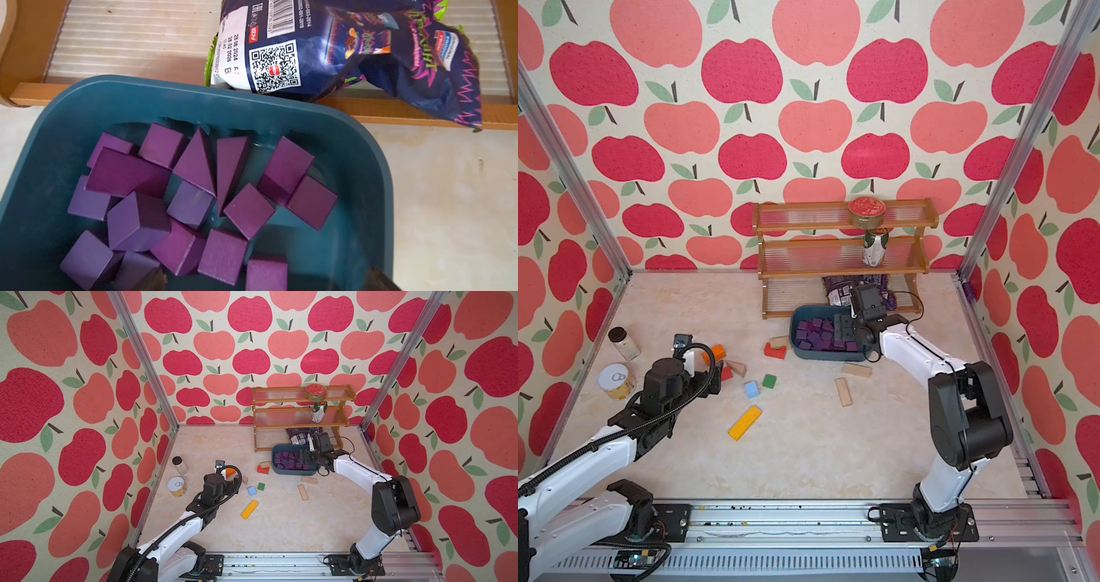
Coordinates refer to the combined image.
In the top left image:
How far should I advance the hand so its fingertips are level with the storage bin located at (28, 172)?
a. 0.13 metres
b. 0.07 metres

b

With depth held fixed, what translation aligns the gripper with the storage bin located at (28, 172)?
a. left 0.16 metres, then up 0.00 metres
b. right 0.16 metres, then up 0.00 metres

a

